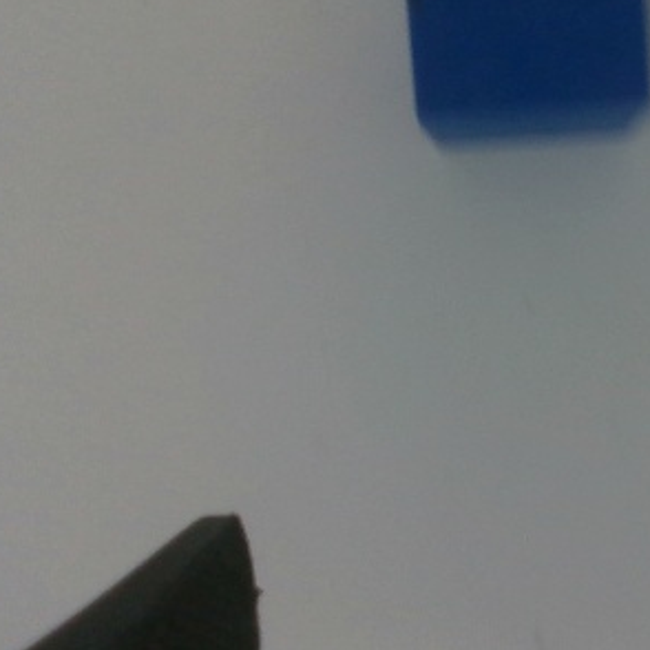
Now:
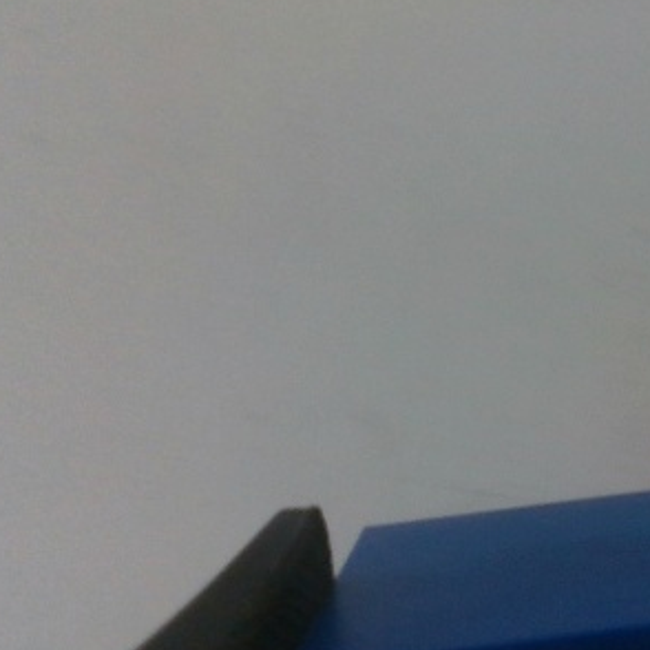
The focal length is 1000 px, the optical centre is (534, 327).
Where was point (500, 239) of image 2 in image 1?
out of view
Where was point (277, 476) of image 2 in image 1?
out of view
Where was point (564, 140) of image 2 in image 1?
out of view
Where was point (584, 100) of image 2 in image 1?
out of view
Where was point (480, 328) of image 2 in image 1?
out of view
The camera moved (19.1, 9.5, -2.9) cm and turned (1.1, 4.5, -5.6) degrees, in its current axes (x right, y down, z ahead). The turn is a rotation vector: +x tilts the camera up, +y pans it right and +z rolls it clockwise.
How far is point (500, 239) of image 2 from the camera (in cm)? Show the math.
Match in image 1: out of view, so can't triangulate
Estimated depth ≈ 31.6 cm
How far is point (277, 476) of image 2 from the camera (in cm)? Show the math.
Match in image 1: out of view, so can't triangulate
Estimated depth ≈ 31.5 cm
